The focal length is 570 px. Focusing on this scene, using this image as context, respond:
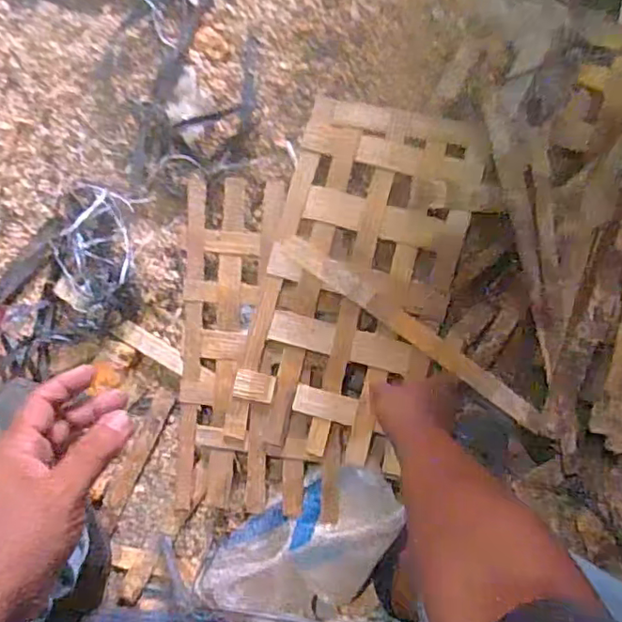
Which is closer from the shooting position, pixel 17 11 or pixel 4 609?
pixel 4 609

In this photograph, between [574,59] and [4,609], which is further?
[574,59]

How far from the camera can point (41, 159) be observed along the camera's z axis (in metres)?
0.787

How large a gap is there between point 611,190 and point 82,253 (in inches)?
26.25

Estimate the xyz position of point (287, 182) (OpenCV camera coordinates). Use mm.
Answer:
(-30, -169, 754)

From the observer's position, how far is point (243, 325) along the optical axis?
75.7cm

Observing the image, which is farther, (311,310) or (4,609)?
(311,310)

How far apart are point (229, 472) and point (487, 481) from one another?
34.4 centimetres

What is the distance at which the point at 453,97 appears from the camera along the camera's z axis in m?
0.740

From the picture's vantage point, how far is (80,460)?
0.340 meters

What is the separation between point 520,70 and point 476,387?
410 mm

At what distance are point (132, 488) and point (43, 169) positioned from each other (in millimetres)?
454

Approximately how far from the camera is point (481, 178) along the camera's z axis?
0.720 meters

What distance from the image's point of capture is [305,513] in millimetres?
755

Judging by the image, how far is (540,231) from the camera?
2.357 feet

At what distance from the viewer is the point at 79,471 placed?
0.335m

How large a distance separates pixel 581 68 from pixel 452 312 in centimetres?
35.1

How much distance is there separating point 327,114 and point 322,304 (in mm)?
250

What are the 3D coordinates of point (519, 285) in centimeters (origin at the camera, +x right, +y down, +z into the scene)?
(26.4, -3.3, 72.8)

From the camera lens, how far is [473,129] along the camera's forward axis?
2.333 ft

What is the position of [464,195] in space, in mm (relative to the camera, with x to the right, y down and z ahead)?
(194, -145, 724)
